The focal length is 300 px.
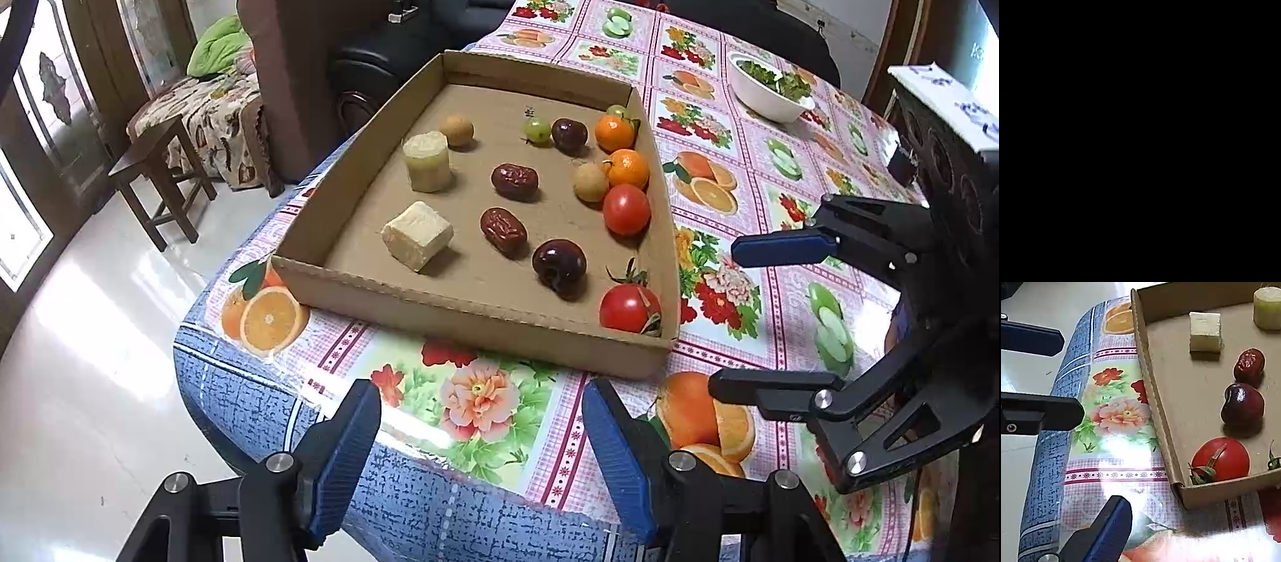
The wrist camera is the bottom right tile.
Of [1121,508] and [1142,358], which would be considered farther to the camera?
[1142,358]

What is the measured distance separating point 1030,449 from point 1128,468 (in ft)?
3.963

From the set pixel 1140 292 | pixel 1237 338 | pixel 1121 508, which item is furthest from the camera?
pixel 1140 292

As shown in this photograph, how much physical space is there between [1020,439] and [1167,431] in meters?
1.291

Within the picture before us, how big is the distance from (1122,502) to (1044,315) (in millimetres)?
2370

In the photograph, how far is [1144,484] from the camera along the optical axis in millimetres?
185

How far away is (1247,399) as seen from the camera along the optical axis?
17.9 centimetres

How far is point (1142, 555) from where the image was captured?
0.158 m

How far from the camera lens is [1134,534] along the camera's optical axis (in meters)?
0.167

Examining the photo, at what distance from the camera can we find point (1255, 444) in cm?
17.9

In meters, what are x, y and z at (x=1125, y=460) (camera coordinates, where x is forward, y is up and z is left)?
(0.198, -0.025, 0.011)

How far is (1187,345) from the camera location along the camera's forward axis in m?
0.254

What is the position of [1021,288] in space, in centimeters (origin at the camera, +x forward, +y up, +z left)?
(276.1, 132.2, 131.4)

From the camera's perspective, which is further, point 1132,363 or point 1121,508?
point 1132,363

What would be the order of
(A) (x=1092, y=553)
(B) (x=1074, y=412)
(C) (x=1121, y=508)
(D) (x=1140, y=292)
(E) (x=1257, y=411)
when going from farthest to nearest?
(D) (x=1140, y=292), (E) (x=1257, y=411), (B) (x=1074, y=412), (C) (x=1121, y=508), (A) (x=1092, y=553)

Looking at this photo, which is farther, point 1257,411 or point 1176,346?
point 1176,346

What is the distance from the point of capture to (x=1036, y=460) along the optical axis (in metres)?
0.220

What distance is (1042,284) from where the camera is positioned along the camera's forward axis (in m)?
2.682

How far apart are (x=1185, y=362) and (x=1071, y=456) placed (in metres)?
0.115

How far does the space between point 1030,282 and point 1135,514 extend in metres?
3.272

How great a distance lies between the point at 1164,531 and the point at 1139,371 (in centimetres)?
13.6

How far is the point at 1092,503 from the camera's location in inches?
7.12

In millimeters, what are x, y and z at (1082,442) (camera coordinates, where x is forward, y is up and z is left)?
(212, -15, 42)
